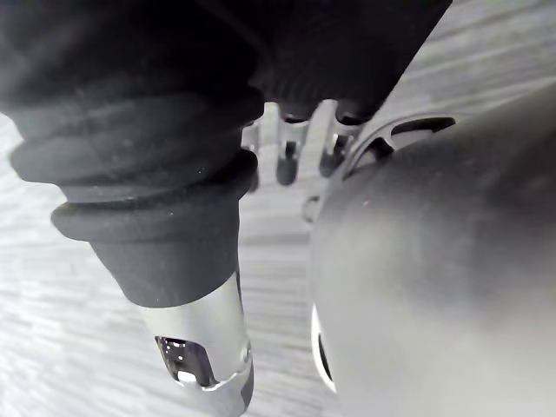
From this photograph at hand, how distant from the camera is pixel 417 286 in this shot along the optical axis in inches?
5.31

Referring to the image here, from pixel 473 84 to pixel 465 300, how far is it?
0.561 metres

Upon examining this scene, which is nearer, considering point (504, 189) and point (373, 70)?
point (373, 70)

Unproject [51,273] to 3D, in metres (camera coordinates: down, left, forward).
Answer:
(0.203, 0.813, 0.968)

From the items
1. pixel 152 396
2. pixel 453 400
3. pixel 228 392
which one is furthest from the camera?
pixel 152 396

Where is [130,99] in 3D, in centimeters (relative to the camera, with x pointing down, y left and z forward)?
(-2.1, 2.5, 4.7)

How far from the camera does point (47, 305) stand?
978 mm

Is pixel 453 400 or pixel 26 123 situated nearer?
pixel 26 123

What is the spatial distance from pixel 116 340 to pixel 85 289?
0.208m

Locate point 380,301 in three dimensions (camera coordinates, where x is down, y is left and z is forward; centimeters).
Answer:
(4.8, -6.3, 15.1)

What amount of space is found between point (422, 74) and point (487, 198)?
1.718 feet

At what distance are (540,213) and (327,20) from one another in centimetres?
11.8

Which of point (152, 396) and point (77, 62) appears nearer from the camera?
point (77, 62)

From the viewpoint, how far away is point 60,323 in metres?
0.949

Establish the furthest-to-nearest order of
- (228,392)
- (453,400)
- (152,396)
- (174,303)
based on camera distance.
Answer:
(152,396), (453,400), (228,392), (174,303)

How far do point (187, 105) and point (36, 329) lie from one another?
1398mm

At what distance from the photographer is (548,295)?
97 millimetres

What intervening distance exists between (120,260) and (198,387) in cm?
4.8

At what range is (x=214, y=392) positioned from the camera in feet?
0.273

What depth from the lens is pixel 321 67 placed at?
0.085 m

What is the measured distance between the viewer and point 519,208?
116 millimetres

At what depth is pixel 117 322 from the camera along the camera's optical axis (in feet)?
2.756

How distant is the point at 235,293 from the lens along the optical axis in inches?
3.15
